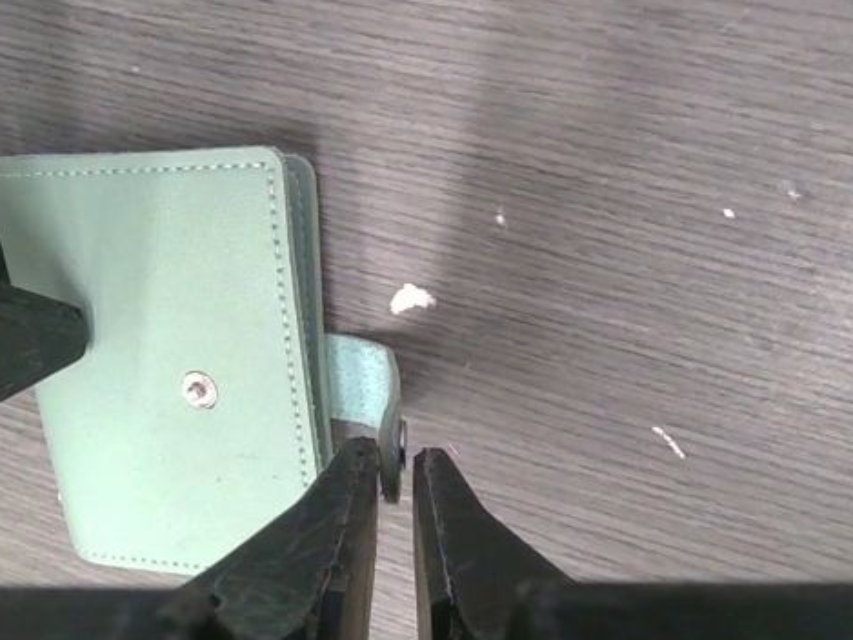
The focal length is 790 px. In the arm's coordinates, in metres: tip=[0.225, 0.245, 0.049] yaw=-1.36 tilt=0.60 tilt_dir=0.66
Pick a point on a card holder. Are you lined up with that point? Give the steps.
Card holder: pixel (164, 240)
Going straight down, the gripper lands at: (442, 391)
Offset right in the image ≈ -0.056 m
Offset up in the image ≈ 0.035 m
Image right, in the arm's axes = (cos(yaw), sin(yaw)) = (cos(-1.36), sin(-1.36)) = (0.209, -0.978)
Image up, in the arm's axes = (-sin(yaw), cos(yaw)) = (0.978, 0.209)
Move = offset right × image right + offset up × image up = -0.056 × (0.209, -0.978) + 0.035 × (0.978, 0.209) = (0.023, 0.062) m
Goal = tip + move = (0.225, 0.245) + (0.023, 0.062) = (0.248, 0.307) m
Distance to move = √(0.023² + 0.062²) = 0.066 m
Lined up (within 0.02 m)? 0.066 ≥ 0.02, so no
